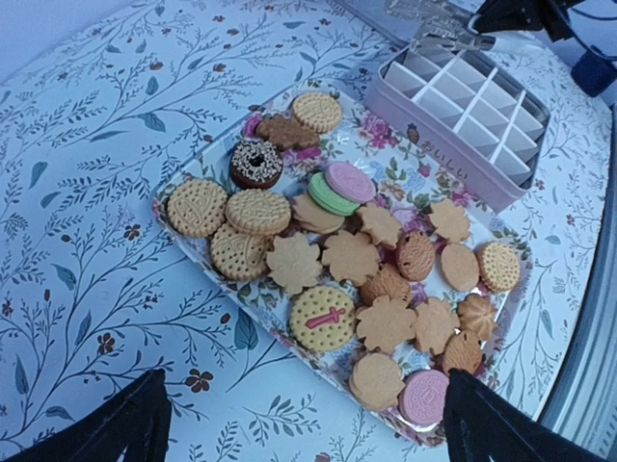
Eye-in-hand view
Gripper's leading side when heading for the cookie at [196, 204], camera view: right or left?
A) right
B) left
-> B
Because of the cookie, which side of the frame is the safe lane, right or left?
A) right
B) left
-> A
